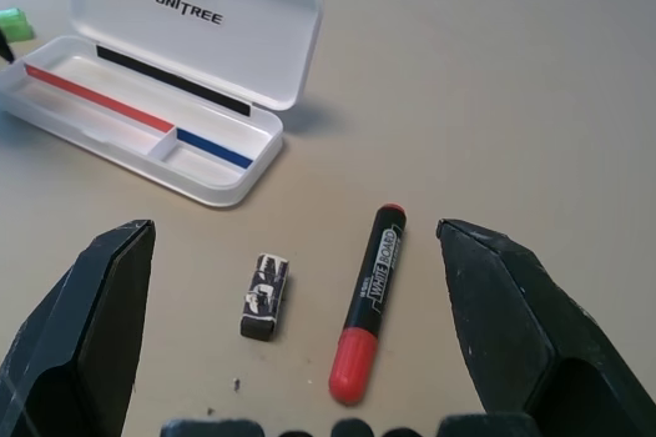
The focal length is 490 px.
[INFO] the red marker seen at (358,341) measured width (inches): 0.6
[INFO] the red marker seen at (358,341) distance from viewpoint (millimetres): 229
